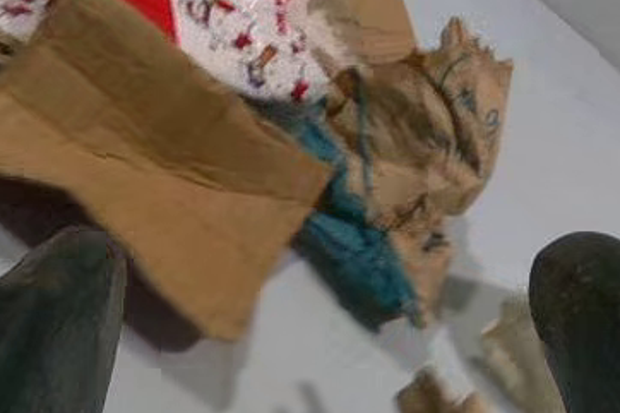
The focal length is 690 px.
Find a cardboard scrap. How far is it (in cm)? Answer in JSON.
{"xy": [101, 112], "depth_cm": 22.7}
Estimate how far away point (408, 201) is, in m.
0.257
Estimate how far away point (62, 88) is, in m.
0.222
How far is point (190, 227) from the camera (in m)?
0.224
